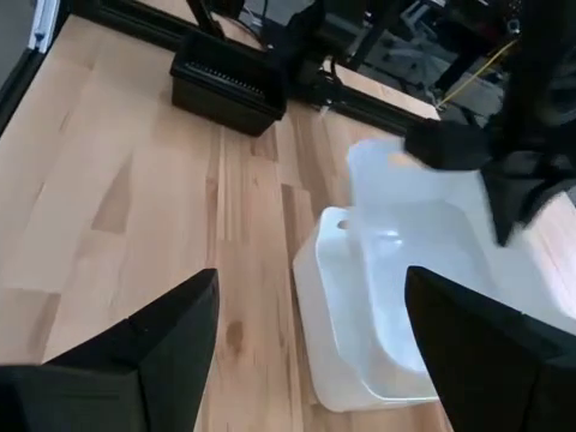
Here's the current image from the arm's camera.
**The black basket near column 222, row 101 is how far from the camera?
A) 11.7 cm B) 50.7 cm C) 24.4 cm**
B) 50.7 cm

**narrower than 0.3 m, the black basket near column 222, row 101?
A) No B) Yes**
B) Yes

